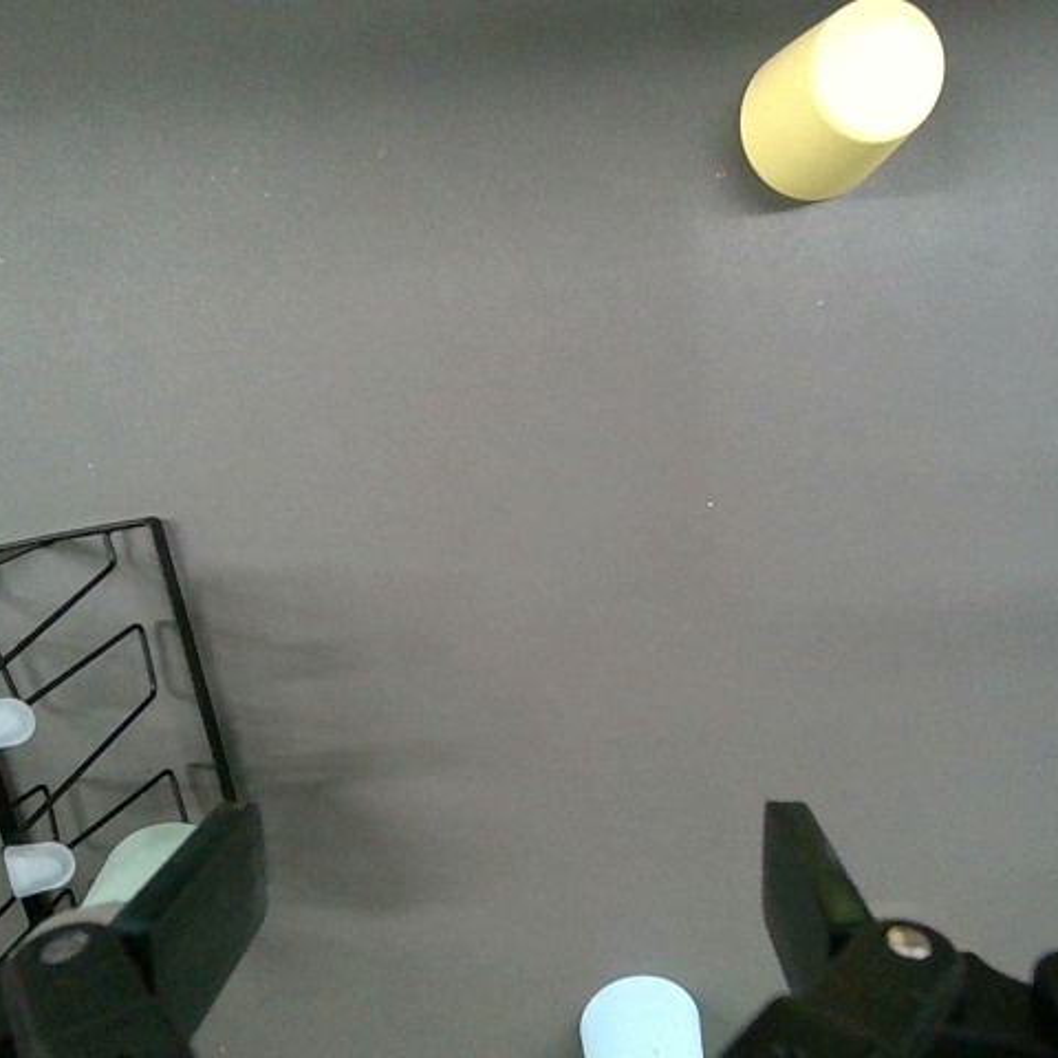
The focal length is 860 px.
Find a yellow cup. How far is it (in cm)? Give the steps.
Position in the image: (851, 87)
Endpoints: (793, 43), (892, 149)
Apparent size = √((892 - 793)² + (149 - 43)²) = 145 px
Real size ≈ 6.2 cm
Distance from the camera = focal length × real size / apparent size = 860 × 6.2 / 145 = 36.8 cm
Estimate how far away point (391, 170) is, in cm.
42.5
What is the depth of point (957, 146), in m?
0.44
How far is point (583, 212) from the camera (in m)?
0.44
